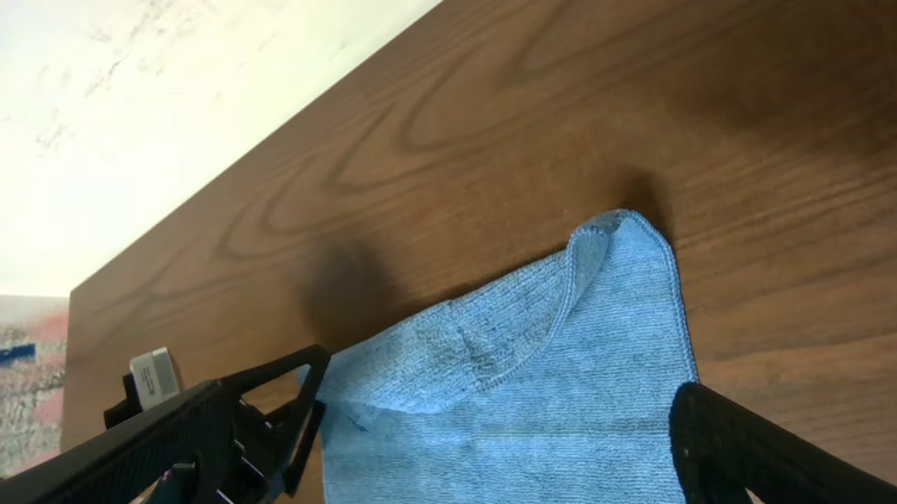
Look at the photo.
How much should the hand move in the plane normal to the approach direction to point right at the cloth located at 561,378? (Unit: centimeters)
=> right 7.1 centimeters and down 11.7 centimeters
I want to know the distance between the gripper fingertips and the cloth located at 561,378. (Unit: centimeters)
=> about 20.3 centimeters
